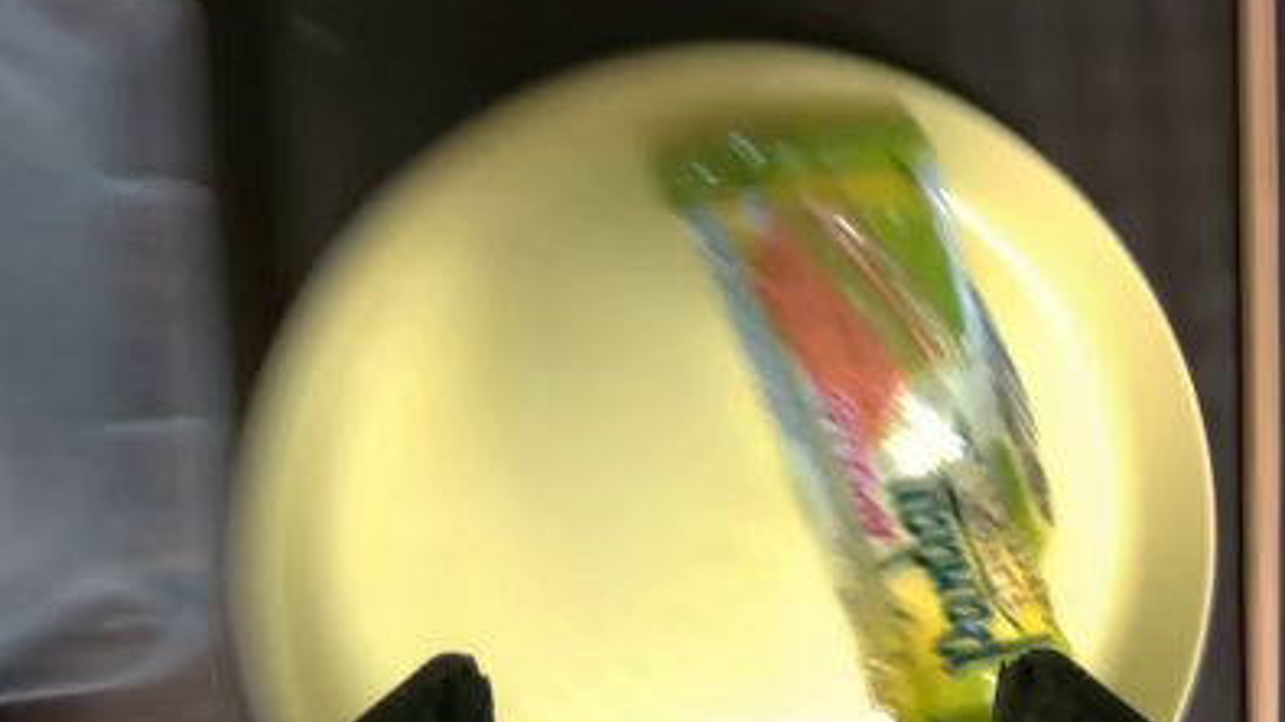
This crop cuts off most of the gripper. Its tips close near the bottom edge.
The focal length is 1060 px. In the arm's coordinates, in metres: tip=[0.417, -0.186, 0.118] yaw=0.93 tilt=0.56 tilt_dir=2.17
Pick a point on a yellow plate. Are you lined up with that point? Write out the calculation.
Yellow plate: at (515, 499)
Going straight down, the gripper lands at: (613, 547)
Offset right in the image ≈ -0.019 m
Offset up in the image ≈ 0.009 m
Image right, in the arm's axes = (cos(yaw), sin(yaw)) = (cos(0.93), sin(0.93)) = (0.598, 0.802)
Image up, in the arm's axes = (-sin(yaw), cos(yaw)) = (-0.802, 0.598)
Move = offset right · image right + offset up · image up = -0.019 · (0.598, 0.802) + 0.009 · (-0.802, 0.598) = (-0.019, -0.010) m
Target = tip + move = (0.417, -0.186) + (-0.019, -0.010) = (0.398, -0.196) m
Length of the move = √((-0.019)² + (-0.010)²) = 0.021 m
Lined up (within 0.02 m)? 0.021 ≥ 0.02, so no
